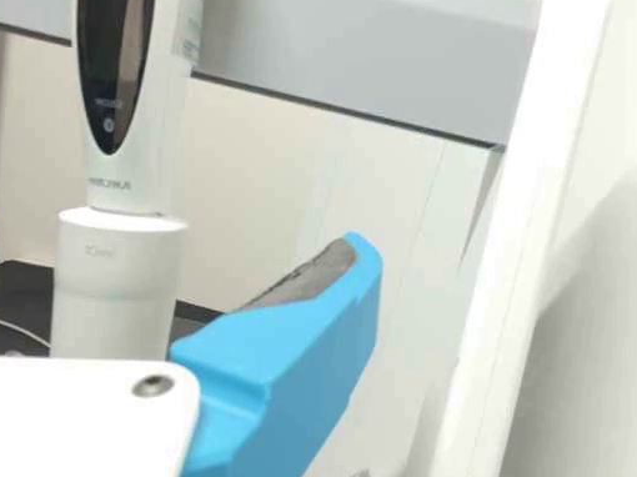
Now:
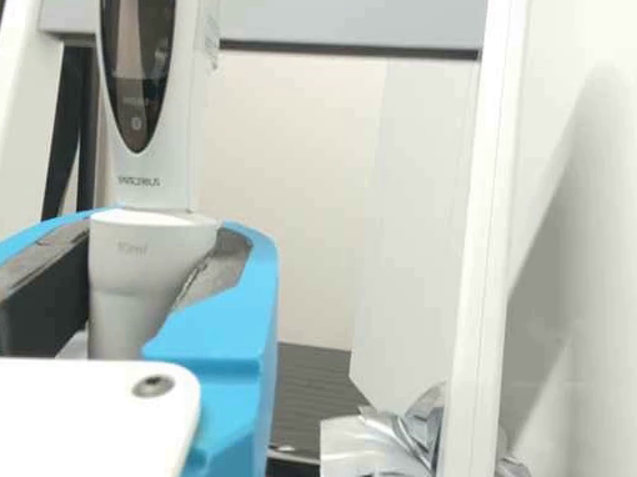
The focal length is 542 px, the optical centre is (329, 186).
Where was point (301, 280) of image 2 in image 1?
[222, 233]
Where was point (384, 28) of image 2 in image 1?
[364, 83]
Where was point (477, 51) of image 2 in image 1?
[499, 144]
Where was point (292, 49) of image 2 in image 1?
[220, 84]
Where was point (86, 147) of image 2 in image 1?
out of view
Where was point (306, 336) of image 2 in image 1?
[221, 291]
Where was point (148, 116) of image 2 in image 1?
moved
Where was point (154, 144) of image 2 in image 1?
moved
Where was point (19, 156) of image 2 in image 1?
out of view
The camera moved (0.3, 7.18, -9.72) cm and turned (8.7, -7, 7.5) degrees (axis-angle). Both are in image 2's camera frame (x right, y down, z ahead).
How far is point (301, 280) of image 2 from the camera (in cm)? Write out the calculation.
In image 1: (222, 233)
Lens distortion: small
With the camera's turn undone = (222, 233) rotated by (-8.7, 7, -7.5) degrees = (300, 326)
Shift in y = 326 - 280 = 46 px
Pixels from centre = 326 - 186 = 140 px
Depth = (focal length · move down - pixels from centre · move ahead) / shift = (542 · 7.18 - 140 · (-9.72)) / 46 = (3891.56 - (-1360.8)) / 46 = 5252.36 / 46 = 114.2 cm
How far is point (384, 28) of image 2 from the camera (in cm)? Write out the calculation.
In image 1: (364, 83)
Lens distortion: small
With the camera's turn undone = (364, 83) rotated by (-8.7, 7, -7.5) degrees = (422, 158)
Shift in y = 158 - 28 = 130 px
Pixels from centre = 158 - 186 = -28 px
Depth = (focal length · move down - pixels from centre · move ahead) / shift = (542 · 7.18 - (-28) · (-9.72)) / 130 = (3891.56 - 272.16) / 130 = 3619.4 / 130 = 27.8 cm
